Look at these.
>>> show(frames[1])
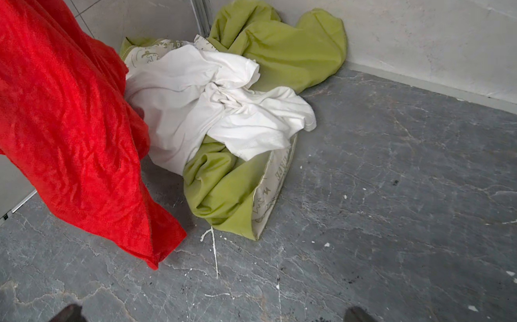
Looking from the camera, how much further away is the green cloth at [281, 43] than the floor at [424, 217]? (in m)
My estimate is 0.125 metres.
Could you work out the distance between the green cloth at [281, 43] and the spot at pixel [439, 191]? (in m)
Roughly 0.310 metres.
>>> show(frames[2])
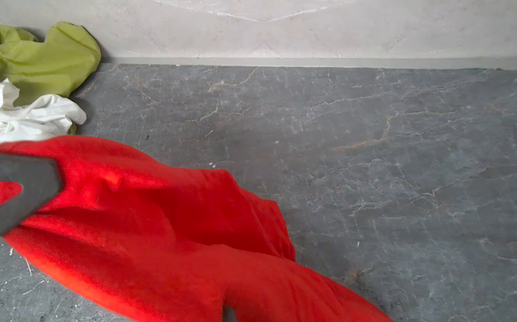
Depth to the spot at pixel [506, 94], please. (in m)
It's 0.463 metres away.
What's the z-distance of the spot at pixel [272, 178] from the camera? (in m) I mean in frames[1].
Roughly 0.365 metres.
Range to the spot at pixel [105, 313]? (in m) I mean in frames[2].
0.312 metres from the camera.
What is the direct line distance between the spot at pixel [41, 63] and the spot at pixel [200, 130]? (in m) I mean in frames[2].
About 0.346 metres, straight-line.
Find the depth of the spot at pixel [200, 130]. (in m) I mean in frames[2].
It's roughly 0.446 metres from the lens.
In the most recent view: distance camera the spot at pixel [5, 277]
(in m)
That's 0.327 metres.
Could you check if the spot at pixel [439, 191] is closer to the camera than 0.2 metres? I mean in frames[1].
No.
